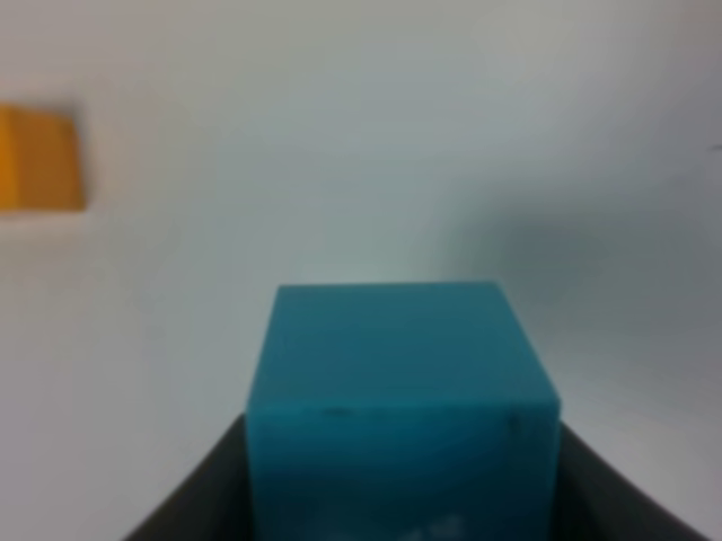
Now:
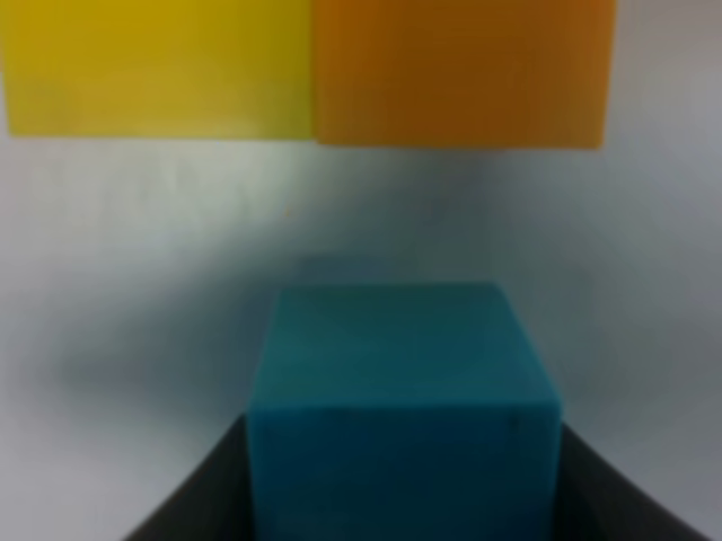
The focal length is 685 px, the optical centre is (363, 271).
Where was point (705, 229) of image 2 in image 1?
[157, 258]
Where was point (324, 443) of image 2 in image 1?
moved
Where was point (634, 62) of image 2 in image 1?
[110, 185]
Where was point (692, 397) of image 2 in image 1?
[169, 345]
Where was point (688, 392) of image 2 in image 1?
[166, 343]
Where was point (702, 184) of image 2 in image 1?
[150, 236]
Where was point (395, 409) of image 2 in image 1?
moved
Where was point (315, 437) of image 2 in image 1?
moved
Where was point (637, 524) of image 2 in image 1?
on the gripper
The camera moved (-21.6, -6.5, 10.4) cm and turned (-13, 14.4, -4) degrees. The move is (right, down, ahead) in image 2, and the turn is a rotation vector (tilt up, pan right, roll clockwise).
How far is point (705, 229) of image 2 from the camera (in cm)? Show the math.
Same point in image 1: (157, 258)
Lens distortion: small
Corrected for the turn = (157, 258) rotated by (13, -14.4, 4) degrees = (-56, 63)
Parallax in x = -56 − 705 = -761 px
Pixels from centre = -56 − 363 = -419 px
Depth = (focal length × move right − pixels from centre × move ahead) / parallax = (685 × (-21.6) − (-419) × 10.4) / (-761) = (-14796 − (-4357.6)) / (-761) = -10438.4 / (-761) = 13.7 cm
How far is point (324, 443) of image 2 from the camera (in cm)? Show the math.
Same point in image 1: it moved, so can't triangulate
Depth by eye ≈ 8.9 cm
